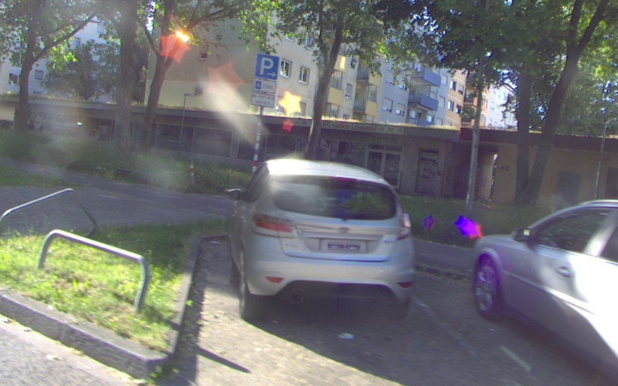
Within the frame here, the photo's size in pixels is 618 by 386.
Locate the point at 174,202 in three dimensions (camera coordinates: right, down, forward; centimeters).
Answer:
(-295, 21, 1253)

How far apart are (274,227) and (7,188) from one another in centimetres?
951

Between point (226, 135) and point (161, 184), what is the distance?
1262 inches

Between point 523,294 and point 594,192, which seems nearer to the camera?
point 523,294

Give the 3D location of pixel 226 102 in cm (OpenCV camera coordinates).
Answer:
(-610, -654, 4202)

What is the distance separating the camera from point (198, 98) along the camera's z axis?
43684 millimetres

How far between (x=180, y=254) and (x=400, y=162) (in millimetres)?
25588

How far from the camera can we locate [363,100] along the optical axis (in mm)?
50659

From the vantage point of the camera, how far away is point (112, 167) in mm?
17281

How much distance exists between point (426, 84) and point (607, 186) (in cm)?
4055

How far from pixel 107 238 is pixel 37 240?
32.0 inches

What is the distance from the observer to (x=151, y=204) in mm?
12022

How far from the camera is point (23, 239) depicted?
6.82m

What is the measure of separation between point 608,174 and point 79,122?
51.5m

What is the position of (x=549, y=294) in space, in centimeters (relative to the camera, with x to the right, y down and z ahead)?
(206, 84, 459)

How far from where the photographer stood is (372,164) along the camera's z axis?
108ft

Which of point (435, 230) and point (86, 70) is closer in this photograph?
point (435, 230)

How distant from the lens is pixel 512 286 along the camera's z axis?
5300 mm

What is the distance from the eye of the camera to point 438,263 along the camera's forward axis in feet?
26.8

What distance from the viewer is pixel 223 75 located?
4228cm

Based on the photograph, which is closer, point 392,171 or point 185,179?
point 185,179

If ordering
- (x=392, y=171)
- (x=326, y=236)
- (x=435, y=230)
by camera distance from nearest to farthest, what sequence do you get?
(x=326, y=236) → (x=435, y=230) → (x=392, y=171)

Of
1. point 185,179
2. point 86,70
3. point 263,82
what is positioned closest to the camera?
point 263,82
